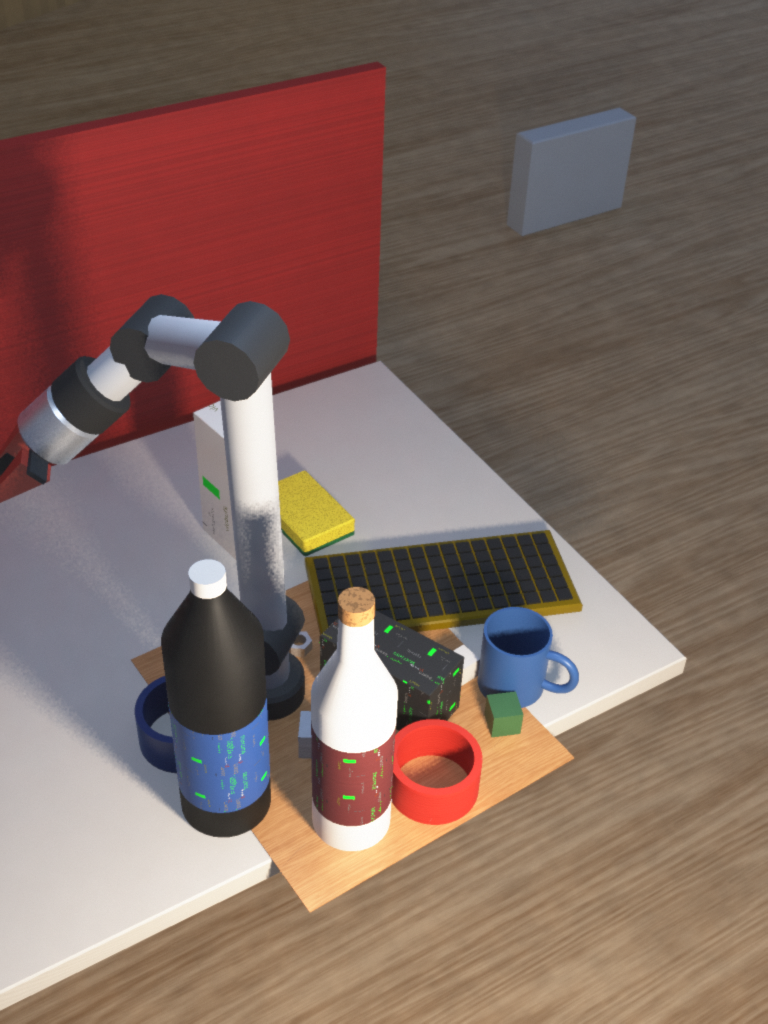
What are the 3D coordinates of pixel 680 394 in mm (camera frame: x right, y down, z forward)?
(676, -268, 2887)

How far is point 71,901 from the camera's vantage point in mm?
1157

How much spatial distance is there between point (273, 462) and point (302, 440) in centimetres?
55.1

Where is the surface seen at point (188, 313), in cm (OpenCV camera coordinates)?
(-18.6, -18.9, 120.5)

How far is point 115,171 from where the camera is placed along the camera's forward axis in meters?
1.458

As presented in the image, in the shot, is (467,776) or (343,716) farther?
(467,776)

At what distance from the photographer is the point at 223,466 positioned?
141.9 centimetres

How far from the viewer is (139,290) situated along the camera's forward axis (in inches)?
61.80

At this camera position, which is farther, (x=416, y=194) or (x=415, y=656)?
(x=416, y=194)

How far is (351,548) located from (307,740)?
0.319m

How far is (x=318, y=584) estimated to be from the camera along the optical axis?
1453 mm

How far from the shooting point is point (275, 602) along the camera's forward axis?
1.230 metres

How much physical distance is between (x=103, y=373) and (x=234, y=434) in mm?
186

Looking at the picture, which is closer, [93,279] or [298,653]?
[298,653]

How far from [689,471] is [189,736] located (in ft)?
5.852

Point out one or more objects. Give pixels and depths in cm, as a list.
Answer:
- cube (503,714): 129.6 cm
- nut (301,648): 137.9 cm

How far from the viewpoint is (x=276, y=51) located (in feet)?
14.143

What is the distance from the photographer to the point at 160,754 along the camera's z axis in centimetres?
125.1
